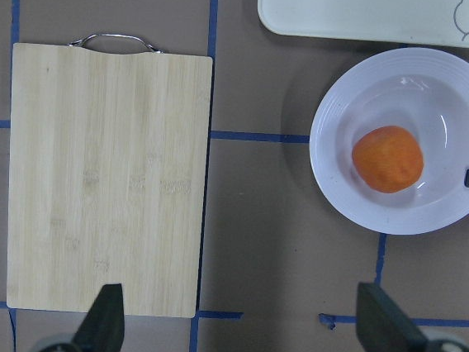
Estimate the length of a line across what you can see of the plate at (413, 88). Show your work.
Real size ≈ 22.0 cm
Edges: (389, 51), (389, 233)
Apparent size = 233 - 51 = 182 px
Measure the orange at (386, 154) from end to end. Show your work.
Real size ≈ 7.7 cm
Edges: (374, 130), (403, 188)
Apparent size = sqrt((403 - 374)^2 + (188 - 130)^2) = 65 px
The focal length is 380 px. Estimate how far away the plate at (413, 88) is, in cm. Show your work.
Distance from the camera = focal length * real size / apparent size = 380 * 22.0 / 182 = 45.9 cm
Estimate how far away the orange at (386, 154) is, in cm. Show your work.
Distance from the camera = focal length * real size / apparent size = 380 * 7.7 / 65 = 45.0 cm
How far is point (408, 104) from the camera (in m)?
0.48
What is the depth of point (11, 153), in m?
0.47
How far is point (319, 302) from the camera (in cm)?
50.9
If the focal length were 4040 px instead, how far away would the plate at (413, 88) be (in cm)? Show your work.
Distance from the camera = focal length * real size / apparent size = 4040 * 22.0 / 182 = 488.4 cm
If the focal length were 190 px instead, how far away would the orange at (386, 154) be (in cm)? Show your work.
Distance from the camera = focal length * real size / apparent size = 190 * 7.7 / 65 = 22.5 cm
